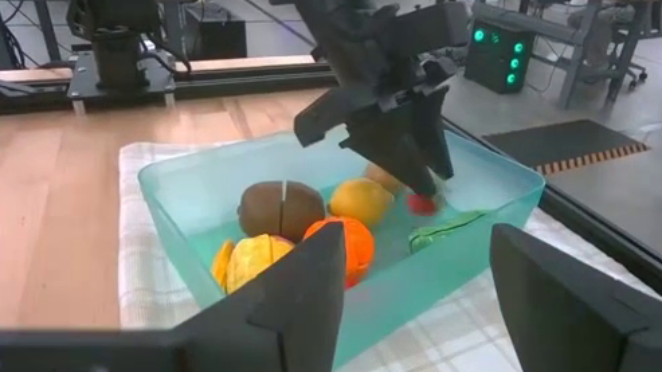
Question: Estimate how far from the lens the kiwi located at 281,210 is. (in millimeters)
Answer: It's about 327 millimeters away.

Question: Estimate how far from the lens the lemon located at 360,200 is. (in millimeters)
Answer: It's about 351 millimeters away.

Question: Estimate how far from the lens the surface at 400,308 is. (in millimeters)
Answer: It's about 269 millimeters away.

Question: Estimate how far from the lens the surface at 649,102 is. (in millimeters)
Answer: It's about 3124 millimeters away.

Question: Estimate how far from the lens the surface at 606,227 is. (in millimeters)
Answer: It's about 363 millimeters away.

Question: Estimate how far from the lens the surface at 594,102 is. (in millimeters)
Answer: It's about 3070 millimeters away.

